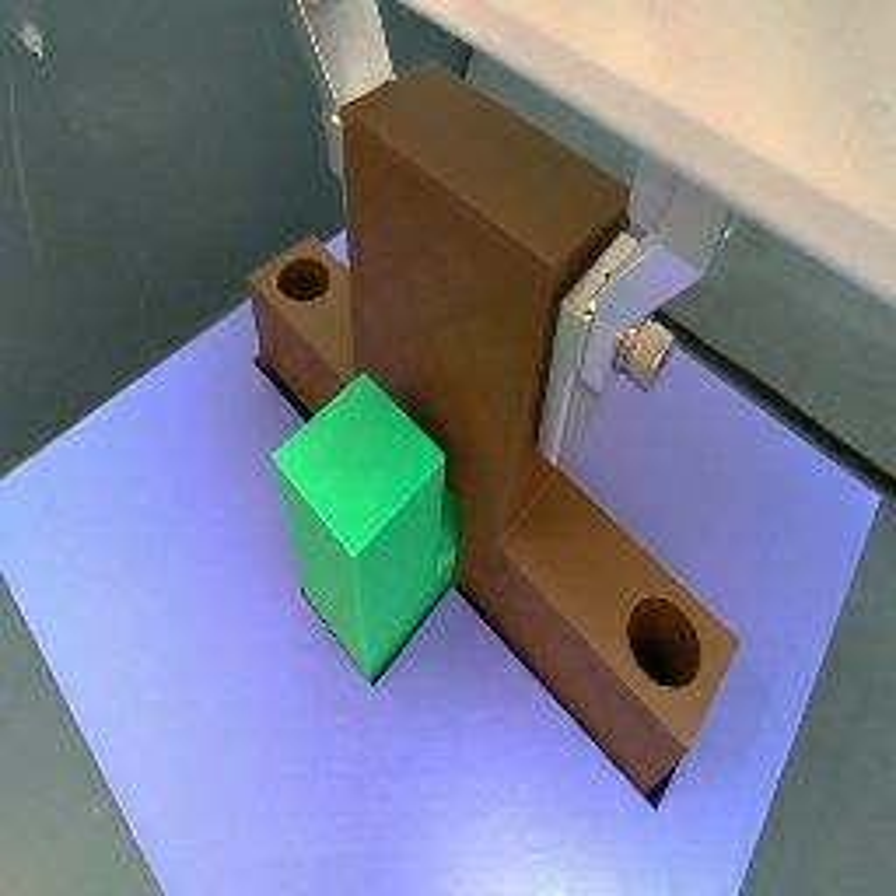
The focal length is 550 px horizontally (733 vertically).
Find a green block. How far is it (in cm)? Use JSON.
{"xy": [372, 512], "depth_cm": 12.5}
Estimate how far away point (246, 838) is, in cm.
13.8
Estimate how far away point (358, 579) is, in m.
0.125
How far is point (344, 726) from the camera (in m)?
0.153
